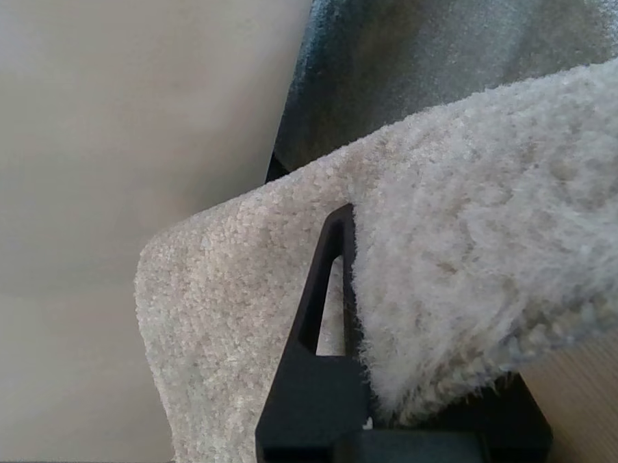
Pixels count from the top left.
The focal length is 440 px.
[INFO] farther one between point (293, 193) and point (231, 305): Point (231, 305)
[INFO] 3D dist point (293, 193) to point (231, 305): 1.9 in
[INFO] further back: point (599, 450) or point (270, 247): Point (599, 450)
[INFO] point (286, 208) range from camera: 5.3 in
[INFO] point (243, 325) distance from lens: 5.9 in
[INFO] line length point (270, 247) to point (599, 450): 10.1 in
